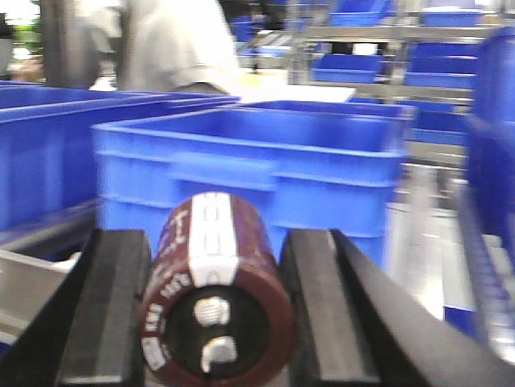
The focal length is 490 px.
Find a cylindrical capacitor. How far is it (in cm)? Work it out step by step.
Position in the image: (215, 327)
Opposite edges: (146, 289), (284, 289)
Size in the image = 284 − 146 = 138 px
True size ≈ 2.8 cm
Distance from the camera = focal length × true size / size in the image = 490 × 2.8 / 138 = 9.9 cm
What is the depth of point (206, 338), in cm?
10.0
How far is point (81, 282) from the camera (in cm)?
10.0
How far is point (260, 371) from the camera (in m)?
0.103
